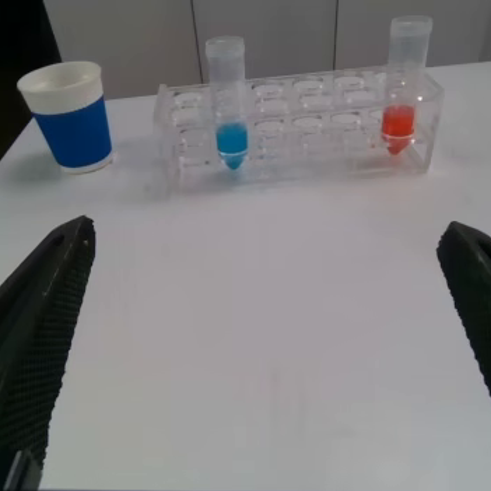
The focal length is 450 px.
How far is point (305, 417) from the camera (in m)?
0.239
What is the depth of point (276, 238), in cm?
35.6
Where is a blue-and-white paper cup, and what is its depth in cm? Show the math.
Pixel: (74, 140)
Edges: (56, 65), (72, 172)
Apparent size = sqrt((72 - 56)^2 + (172 - 65)^2) = 108 px
True size: about 10.7 cm
Distance from the camera = focal length * true size / apparent size = 450 * 10.7 / 108 = 44.6 cm
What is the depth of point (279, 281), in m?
0.318
